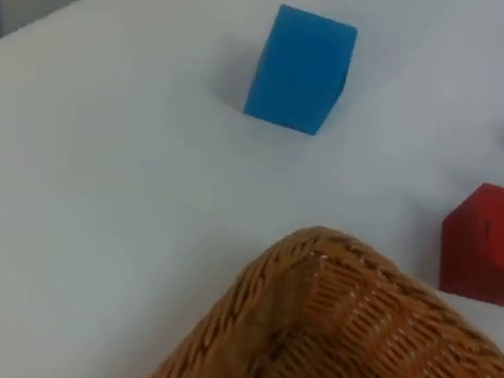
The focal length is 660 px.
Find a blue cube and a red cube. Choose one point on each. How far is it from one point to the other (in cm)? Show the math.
Blue cube: at (298, 86), depth ≈ 39.6 cm
Red cube: at (472, 273), depth ≈ 37.1 cm
Gap in the image plane ≈ 14.3 cm
Depth gap = 39.6 - 37.1 = 2.5 cm
Straight-line distance = √(gap in the image plane² + depth gap²) = √(14.3² + 2.5²) = 14.5 cm
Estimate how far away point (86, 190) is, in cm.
40.1
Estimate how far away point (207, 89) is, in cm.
44.0
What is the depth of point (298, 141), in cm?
43.1
